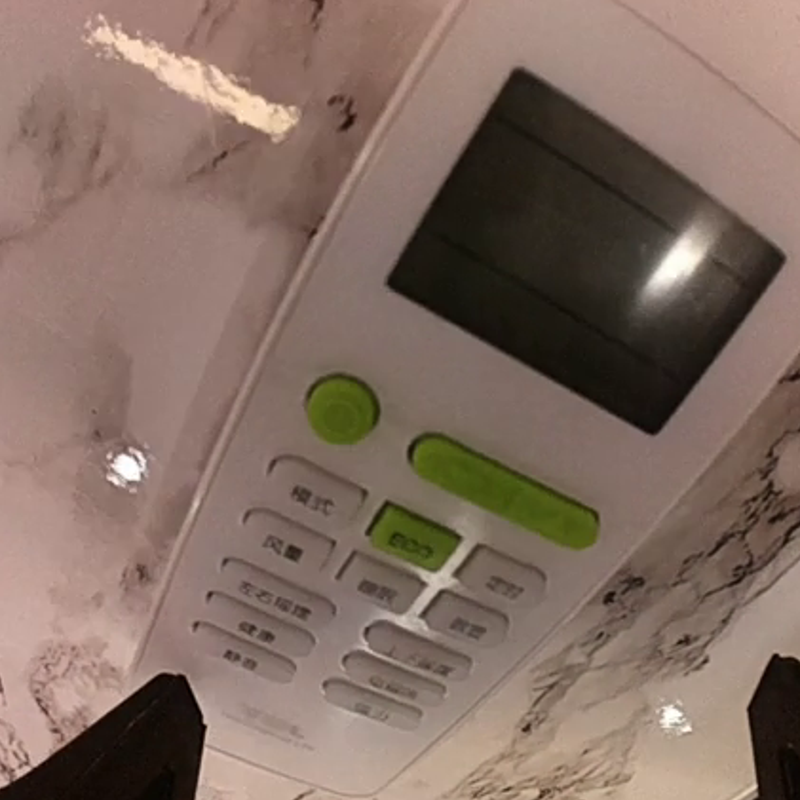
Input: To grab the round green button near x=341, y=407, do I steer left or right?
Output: The round green button near x=341, y=407? left.
